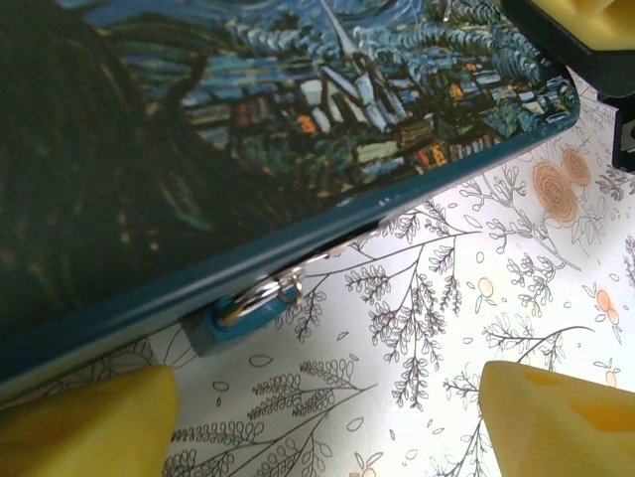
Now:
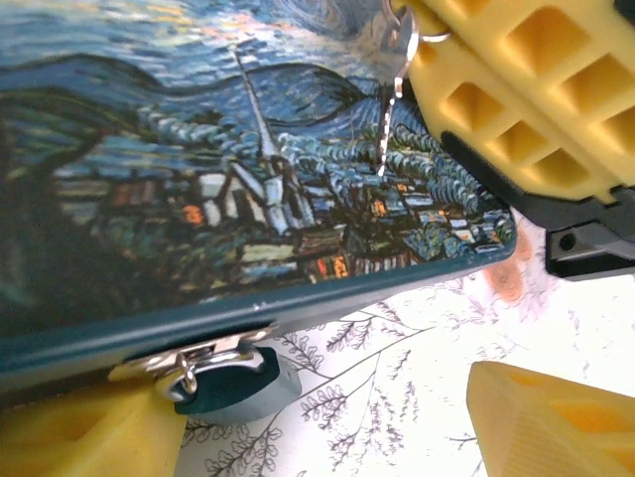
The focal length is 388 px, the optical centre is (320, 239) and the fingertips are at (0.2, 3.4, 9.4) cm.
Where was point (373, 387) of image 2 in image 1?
[415, 274]
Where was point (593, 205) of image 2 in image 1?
out of view
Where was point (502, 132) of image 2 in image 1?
out of view
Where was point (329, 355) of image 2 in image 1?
[373, 238]
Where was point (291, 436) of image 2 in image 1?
[334, 301]
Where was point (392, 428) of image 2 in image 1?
[432, 313]
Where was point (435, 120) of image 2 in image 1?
out of view
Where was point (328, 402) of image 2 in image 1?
[371, 279]
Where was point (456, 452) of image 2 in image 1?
[496, 346]
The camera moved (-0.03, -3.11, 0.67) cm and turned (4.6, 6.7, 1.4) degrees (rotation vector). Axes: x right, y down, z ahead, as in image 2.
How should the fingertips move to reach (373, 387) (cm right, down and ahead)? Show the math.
Same point in image 1: (415, 274)
Lens distortion: small
With the camera's turn undone = (415, 274) rotated by (-4.6, -6.7, -1.4) degrees = (370, 303)
Shift in y = 303 - 387 = -84 px
Pixels from centre = 303 - 239 = 64 px
Depth = (focal length * move down - pixels from centre * move ahead) / shift = (388 * (-3.11) - 64 * 0.67) / (-84) = (-1206.68 - 42.88) / (-84) = -1249.56 / (-84) = 14.9 cm
Right of the camera = (x - centre x) * depth / focal length = (373 - 320) * 14.9 / 388 = 2.0 cm
Down from the camera = (y - centre y) * depth / focal length = (387 - 239) * 14.9 / 388 = 5.7 cm
Offset = (right, down, depth) - fingertips = (2.0, 5.7, 14.9) - (0.2, 3.4, 9.4) = (1.8, 2.3, 5.5) cm
Would the fingertips close on that exact spot? no
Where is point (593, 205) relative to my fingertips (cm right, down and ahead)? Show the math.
Same point in image 1: out of view, so can't triangulate
Depth ≈ 8.5 cm
Right of the camera = (x - centre x) * depth / focal length = (593 - 320) * 8.5 / 388 = 6.0 cm
Down from the camera = (y - centre y) * depth / focal length = (205 - 239) * 8.5 / 388 = -0.7 cm
Offset = (right, down, depth) - fingertips = (6.0, -0.7, 8.5) - (0.2, 3.4, 9.4) = (5.8, -4.1, -0.9) cm
Would the fingertips close on that exact spot? no
